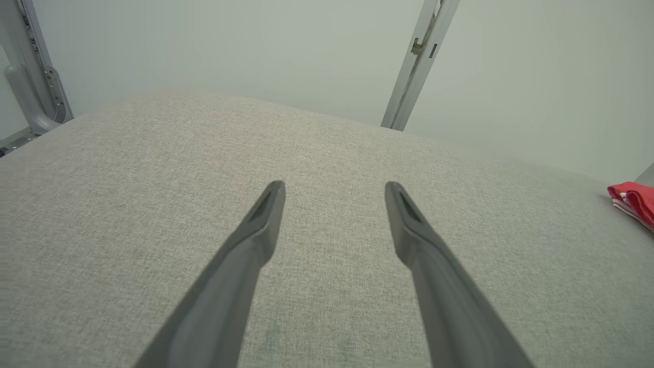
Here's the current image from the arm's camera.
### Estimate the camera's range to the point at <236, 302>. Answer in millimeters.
That's 62 millimeters.

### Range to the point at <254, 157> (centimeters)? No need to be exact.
Close to 29 centimeters.

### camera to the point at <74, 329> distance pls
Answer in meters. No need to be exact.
That's 0.13 meters.

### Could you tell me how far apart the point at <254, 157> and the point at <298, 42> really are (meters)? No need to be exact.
roughly 0.48 meters

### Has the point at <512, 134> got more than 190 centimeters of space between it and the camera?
no

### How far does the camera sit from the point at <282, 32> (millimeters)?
Maybe 629 millimeters.

